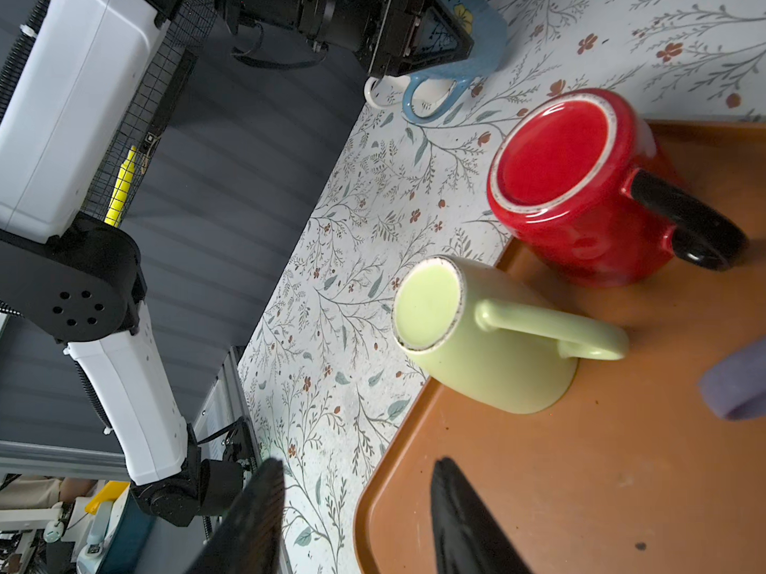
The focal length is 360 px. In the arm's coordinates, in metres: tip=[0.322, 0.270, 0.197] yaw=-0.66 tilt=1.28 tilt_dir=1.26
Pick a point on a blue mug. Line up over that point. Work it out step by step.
Blue mug: pixel (489, 46)
Spot straight below the gripper: (614, 519)
Gap right in the picture ≈ 0.051 m (measured parallel to the ground, though from here the point appears left of the landing spot)
Gap up in the picture ≈ 0.353 m
Picture right, in the arm's axes = (cos(yaw), sin(yaw)) = (cos(-0.66), sin(-0.66)) = (0.790, -0.613)
Picture up, in the arm's axes = (-sin(yaw), cos(yaw)) = (0.613, 0.790)
Move = gap right × picture right + gap up × picture up = 0.051 × (0.790, -0.613) + 0.353 × (0.613, 0.790) = (0.257, 0.248) m
Target = tip + move = (0.322, 0.270) + (0.257, 0.248) = (0.579, 0.518) m
Distance to move = √(0.257² + 0.248²) = 0.357 m
Lined up before the move (within 0.02 m)? 0.357 ≥ 0.02, so no
